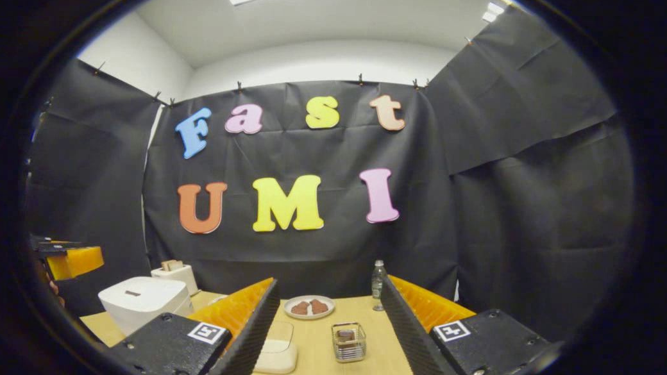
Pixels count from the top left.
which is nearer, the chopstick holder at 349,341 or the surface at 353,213 the chopstick holder at 349,341
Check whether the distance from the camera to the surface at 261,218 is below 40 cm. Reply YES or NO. NO
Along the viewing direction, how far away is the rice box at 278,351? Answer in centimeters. 35.0 cm
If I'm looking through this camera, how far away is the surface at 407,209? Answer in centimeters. 105.4 cm
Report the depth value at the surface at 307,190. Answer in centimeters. 107.0 cm
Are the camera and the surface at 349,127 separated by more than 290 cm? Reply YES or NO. NO
